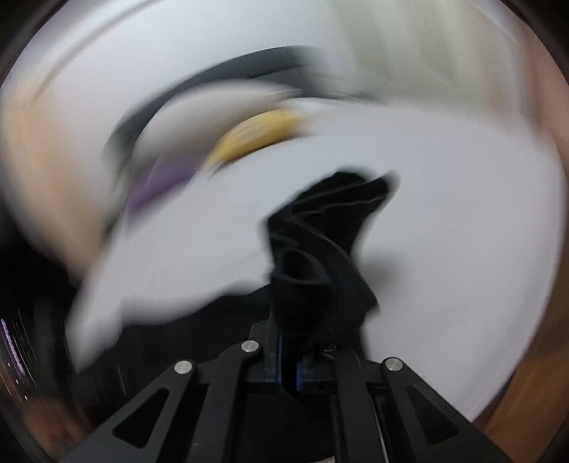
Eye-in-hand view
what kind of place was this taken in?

It looks like a bedroom, with the camera over a bed with white bedding.

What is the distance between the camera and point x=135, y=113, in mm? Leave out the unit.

1223

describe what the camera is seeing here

A dark gripper holds up a bunched piece of black fabric over a white bed, with more dark cloth lying below and blurry pillows, one of them yellow, in the background.

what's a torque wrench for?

It tightens a bolt or nut to a specific torque so it isn't over- or under-tightened.

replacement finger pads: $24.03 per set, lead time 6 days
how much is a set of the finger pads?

A set costs $24.03.

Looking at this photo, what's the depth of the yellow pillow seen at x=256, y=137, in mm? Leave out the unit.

705

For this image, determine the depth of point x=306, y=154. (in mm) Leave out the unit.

490

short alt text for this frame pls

Gripper lifting black cloth over a bed

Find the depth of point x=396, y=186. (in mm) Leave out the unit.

273

